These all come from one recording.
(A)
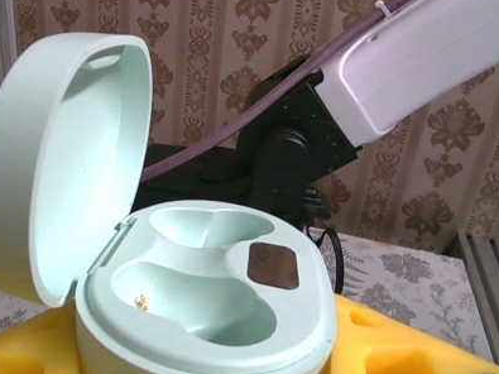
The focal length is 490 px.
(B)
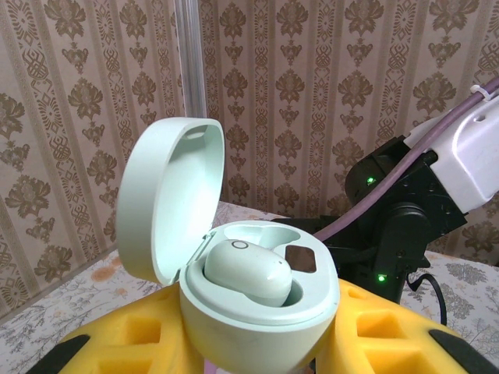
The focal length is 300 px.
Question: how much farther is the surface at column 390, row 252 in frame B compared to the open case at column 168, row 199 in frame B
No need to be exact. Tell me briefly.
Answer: 123 mm behind.

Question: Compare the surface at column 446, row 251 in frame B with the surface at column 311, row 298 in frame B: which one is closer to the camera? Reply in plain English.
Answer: The surface at column 311, row 298 in frame B, I think.

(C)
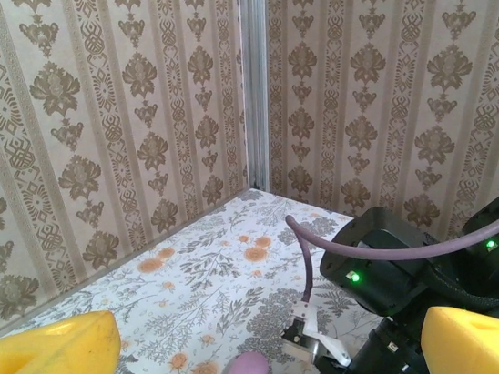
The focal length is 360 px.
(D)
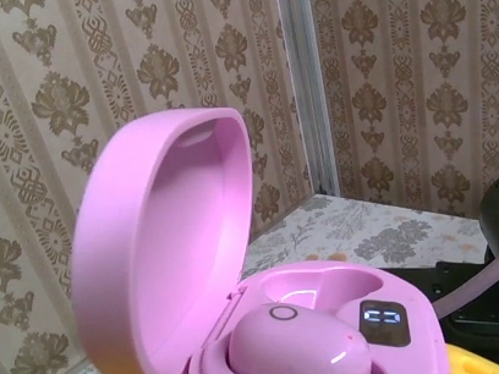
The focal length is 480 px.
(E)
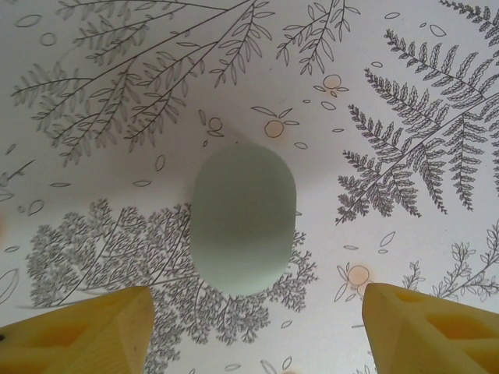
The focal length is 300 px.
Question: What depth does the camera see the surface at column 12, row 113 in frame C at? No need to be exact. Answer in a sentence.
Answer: It's 475 mm away.

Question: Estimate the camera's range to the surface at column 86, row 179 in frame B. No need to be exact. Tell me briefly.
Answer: 582 mm.

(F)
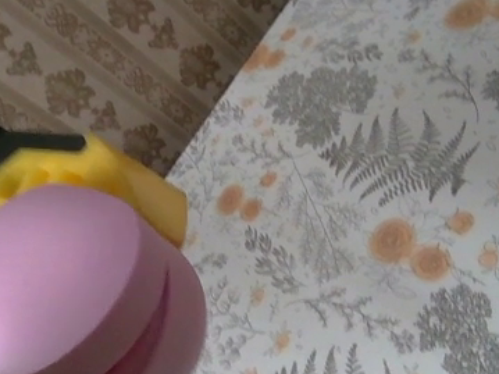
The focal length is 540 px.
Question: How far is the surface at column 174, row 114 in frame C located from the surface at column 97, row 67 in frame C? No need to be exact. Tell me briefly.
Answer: Close to 166 mm.

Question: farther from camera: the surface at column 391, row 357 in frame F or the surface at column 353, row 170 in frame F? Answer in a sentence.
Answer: The surface at column 353, row 170 in frame F is deeper.

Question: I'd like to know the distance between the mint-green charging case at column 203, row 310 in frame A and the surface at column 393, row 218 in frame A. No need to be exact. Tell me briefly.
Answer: About 699 mm, straight-line.

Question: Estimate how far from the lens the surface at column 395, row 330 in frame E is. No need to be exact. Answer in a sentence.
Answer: That's 72 mm.

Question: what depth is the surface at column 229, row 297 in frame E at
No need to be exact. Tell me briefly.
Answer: 143 mm or so.

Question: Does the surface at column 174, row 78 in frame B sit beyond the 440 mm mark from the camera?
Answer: yep

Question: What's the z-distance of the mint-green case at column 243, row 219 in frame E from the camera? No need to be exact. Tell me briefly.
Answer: Roughly 116 mm from the viewpoint.

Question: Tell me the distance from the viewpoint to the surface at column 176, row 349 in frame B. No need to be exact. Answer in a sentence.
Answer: Its depth is about 59 mm.

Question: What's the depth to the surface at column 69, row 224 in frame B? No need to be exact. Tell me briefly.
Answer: Depth: 568 mm.

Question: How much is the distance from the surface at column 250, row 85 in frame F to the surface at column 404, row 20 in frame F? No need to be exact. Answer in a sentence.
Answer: My estimate is 207 mm.

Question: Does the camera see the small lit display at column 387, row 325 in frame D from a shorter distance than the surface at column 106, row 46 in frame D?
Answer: yep

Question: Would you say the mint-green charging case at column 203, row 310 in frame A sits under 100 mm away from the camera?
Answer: yep

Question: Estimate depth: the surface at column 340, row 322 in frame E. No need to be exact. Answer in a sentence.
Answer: The depth is 145 mm.

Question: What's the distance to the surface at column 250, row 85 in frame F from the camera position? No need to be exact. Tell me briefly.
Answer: Depth: 722 mm.

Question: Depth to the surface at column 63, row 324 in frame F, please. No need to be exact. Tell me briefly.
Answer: 83 mm or so.

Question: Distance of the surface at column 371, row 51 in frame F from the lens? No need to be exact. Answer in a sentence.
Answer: The camera is 606 mm from the surface at column 371, row 51 in frame F.

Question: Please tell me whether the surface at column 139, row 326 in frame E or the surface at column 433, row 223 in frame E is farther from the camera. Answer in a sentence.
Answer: That's the surface at column 433, row 223 in frame E.

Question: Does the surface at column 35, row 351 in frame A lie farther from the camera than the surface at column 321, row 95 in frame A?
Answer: nope

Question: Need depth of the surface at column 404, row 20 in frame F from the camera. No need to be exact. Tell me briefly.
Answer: Looks like 599 mm.

